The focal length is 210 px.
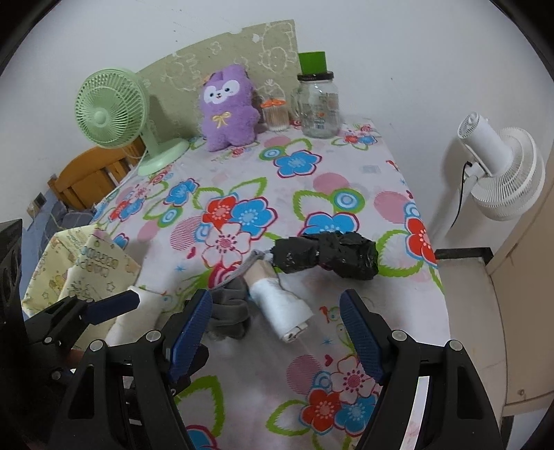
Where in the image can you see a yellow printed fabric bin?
(87, 263)

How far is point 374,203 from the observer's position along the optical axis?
26.3 cm

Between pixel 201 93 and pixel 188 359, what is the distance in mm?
546

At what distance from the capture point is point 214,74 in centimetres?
40.0

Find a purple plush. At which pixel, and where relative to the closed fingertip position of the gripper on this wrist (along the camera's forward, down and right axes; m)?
(229, 107), offset (0.267, -0.318, -0.102)

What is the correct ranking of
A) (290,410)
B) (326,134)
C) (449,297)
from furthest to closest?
(449,297) > (326,134) > (290,410)

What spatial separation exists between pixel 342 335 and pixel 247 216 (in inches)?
7.64

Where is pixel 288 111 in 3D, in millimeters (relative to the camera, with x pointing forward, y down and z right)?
(443, -299, 32)

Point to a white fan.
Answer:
(499, 163)

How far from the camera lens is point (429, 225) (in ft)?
2.33

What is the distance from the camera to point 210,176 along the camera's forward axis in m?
0.38

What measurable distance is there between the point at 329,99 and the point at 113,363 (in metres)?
0.46

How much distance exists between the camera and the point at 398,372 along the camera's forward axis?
5.1cm

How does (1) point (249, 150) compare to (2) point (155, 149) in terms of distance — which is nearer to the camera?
(1) point (249, 150)

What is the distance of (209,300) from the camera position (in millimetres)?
110

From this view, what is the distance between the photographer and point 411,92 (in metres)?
0.37

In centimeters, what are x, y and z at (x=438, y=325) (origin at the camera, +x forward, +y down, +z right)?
(14.9, 8.6, 15.8)

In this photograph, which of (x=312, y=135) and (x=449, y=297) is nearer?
(x=312, y=135)

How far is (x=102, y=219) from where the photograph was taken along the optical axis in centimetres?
39.8

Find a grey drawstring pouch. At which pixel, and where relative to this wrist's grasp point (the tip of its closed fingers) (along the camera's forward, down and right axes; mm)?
(229, 312), offset (42, 28, -41)

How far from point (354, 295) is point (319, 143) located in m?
0.36
